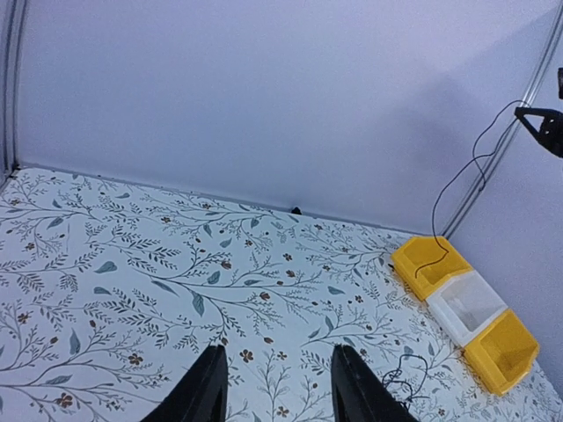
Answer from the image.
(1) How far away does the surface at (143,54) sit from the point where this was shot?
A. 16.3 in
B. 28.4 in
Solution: A.
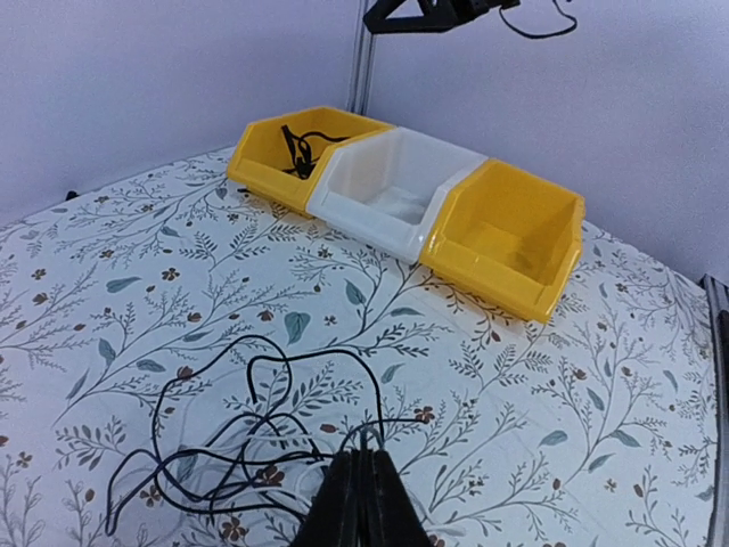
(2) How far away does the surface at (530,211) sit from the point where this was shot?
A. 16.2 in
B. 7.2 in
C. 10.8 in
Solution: A.
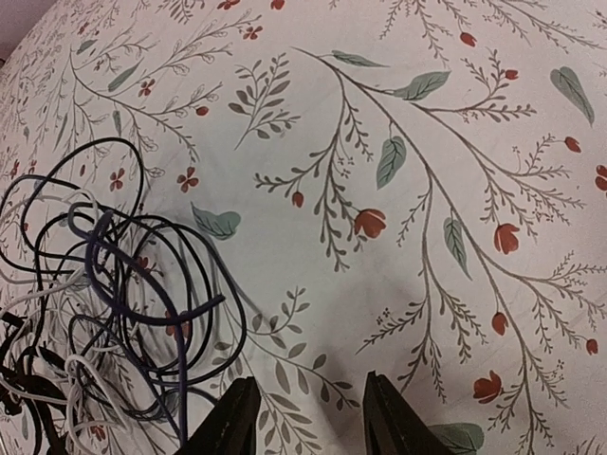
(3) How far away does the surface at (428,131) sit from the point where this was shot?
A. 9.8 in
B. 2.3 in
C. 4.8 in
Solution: C.
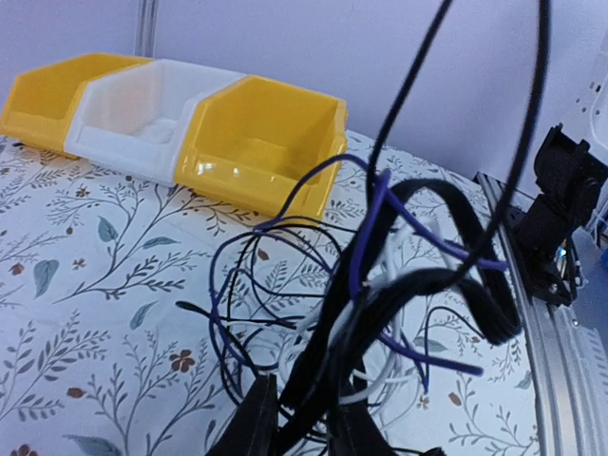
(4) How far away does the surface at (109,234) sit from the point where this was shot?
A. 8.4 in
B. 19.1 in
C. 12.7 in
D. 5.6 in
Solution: A.
